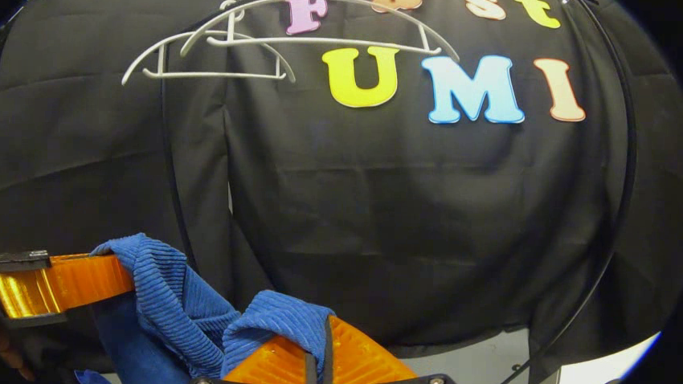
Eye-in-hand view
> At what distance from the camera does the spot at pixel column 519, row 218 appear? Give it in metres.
It's about 0.784 metres away.
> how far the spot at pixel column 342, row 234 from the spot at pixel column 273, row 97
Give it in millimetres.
Estimated: 702 millimetres.
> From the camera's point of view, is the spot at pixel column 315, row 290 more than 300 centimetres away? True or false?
False
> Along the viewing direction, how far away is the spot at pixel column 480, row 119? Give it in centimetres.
The camera is 77.9 centimetres from the spot at pixel column 480, row 119.
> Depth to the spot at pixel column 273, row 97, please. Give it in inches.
Somewhere near 39.1 inches.
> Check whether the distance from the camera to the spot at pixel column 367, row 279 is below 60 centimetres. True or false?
False
